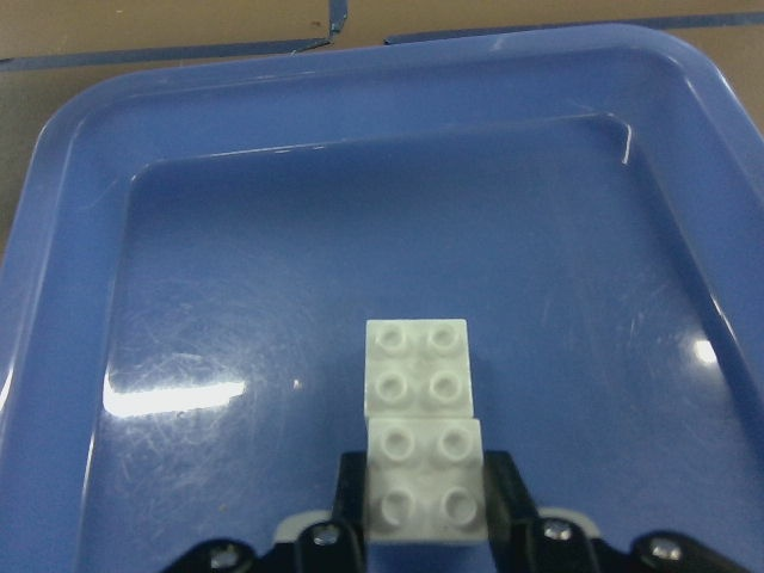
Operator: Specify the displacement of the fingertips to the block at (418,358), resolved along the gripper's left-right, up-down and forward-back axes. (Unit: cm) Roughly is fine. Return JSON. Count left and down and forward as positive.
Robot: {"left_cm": 0, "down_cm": -3, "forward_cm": 1}
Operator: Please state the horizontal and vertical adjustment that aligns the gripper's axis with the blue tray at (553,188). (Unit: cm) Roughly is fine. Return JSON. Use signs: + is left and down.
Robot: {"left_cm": -6, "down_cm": -9}
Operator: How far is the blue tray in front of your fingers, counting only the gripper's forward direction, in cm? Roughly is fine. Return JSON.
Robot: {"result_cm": 8}
